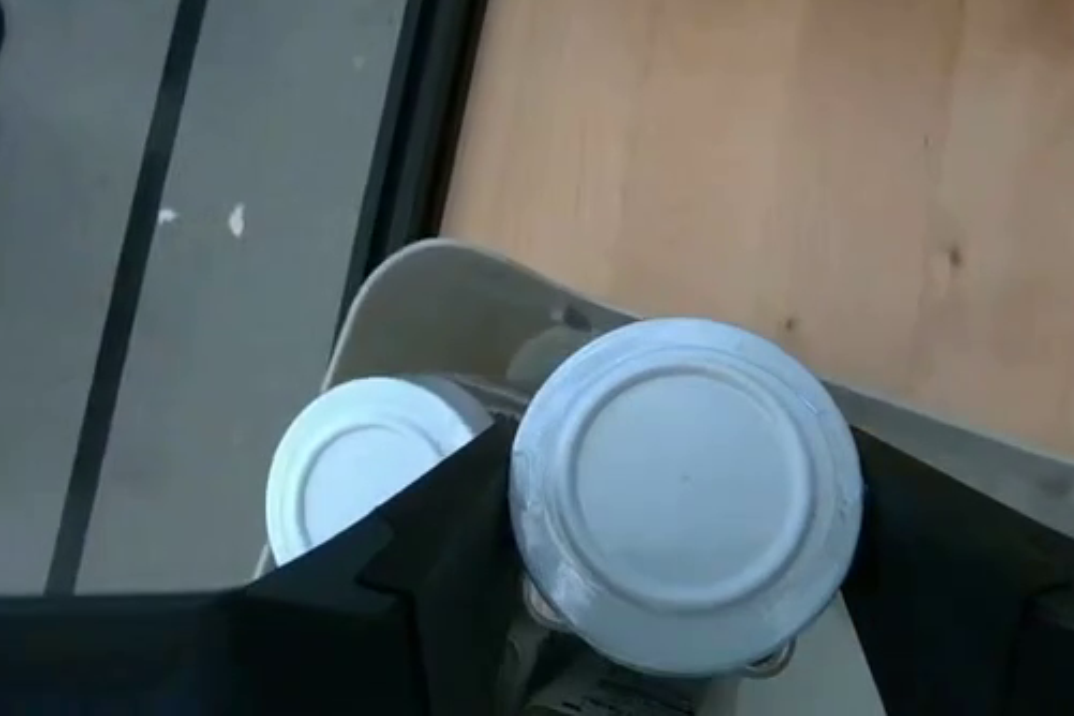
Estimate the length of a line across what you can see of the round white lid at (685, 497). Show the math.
Real size ≈ 4.3 cm
Endpoints: (685, 320), (685, 674)
Apparent size = 674 − 320 = 354 px
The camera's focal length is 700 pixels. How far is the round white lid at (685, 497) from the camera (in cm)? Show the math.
Distance from the camera = focal length × real size ÷ apparent size = 700 × 4.3 ÷ 354 = 8.5 cm
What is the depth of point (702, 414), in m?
0.087
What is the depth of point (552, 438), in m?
0.087
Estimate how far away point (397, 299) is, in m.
0.162
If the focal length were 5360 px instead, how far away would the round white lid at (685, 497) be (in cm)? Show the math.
Distance from the camera = focal length × real size ÷ apparent size = 5360 × 4.3 ÷ 354 = 65.1 cm
